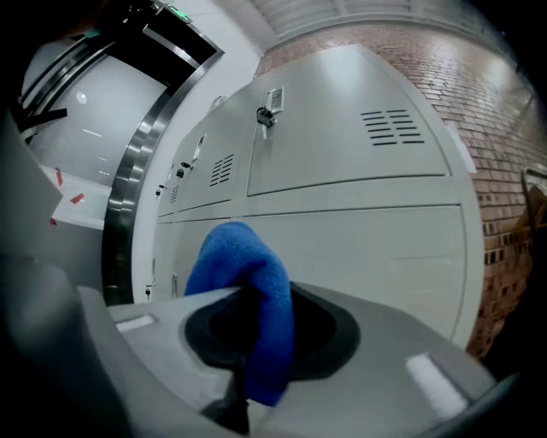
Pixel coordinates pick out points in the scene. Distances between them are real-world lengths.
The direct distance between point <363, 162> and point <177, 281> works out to 44.7 cm.
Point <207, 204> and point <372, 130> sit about 29.7 cm from each other.
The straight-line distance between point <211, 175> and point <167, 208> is 30.5 cm.
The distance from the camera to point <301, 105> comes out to 17.7 cm.
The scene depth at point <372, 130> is 11.3 cm.
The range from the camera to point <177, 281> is 27.4 cm.
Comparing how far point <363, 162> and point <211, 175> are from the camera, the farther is point <211, 175>.
